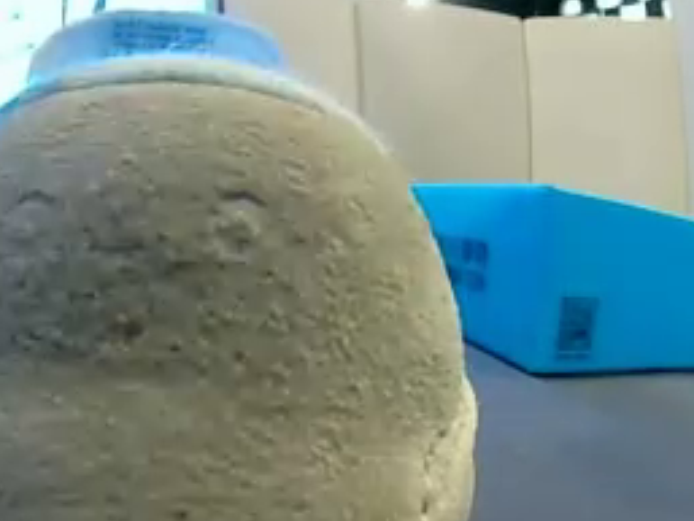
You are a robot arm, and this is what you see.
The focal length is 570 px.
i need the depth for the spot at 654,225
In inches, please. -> approx. 17.5 inches
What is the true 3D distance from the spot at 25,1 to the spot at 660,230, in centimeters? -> approx. 185.9 centimeters
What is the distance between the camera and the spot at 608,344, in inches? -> approx. 17.3 inches
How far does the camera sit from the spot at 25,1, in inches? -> approx. 60.3 inches
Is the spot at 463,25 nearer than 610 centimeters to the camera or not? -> yes
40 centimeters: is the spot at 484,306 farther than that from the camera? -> yes
